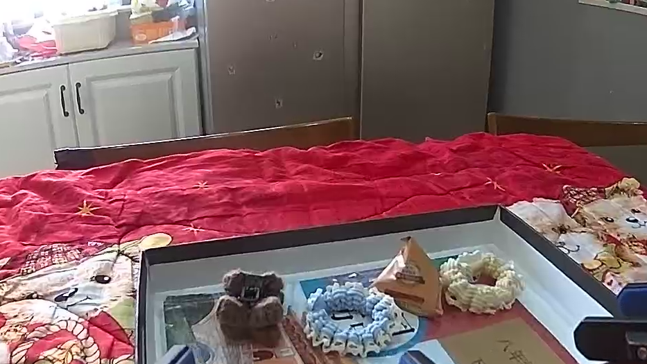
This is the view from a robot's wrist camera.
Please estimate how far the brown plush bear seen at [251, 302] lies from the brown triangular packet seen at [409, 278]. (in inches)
about 4.4 in
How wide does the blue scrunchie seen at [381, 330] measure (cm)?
about 5.8 cm
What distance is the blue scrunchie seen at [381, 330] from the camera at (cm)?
about 33.0 cm
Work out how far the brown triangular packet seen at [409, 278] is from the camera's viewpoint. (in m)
about 0.356 m
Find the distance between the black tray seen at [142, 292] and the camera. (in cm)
about 34.3 cm
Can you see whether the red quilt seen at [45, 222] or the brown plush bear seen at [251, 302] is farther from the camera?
the red quilt
